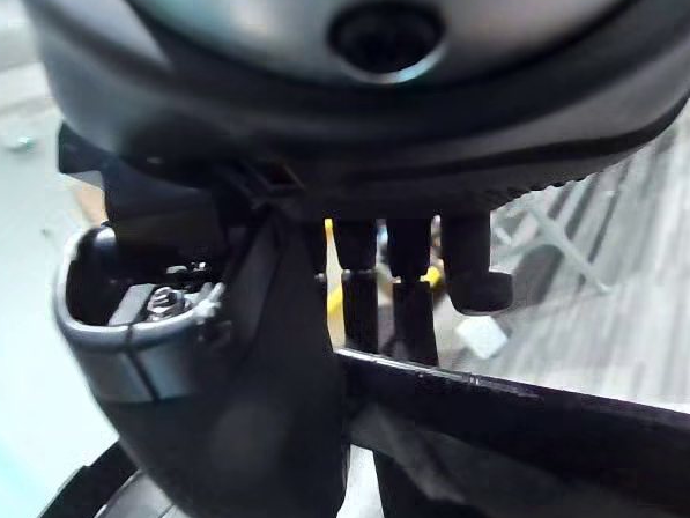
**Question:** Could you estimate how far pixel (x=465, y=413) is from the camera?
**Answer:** Its depth is about 6.3 centimeters.

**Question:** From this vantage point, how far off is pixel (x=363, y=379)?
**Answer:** The depth is 7.5 centimeters.

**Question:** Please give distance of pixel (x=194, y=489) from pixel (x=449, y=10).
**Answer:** It's about 7.7 centimeters.

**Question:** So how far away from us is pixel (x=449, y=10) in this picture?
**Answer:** Around 4.1 centimeters.

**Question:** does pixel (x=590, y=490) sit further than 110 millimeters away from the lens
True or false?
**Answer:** False.

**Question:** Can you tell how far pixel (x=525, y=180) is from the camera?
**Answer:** Its depth is about 6.6 centimeters.

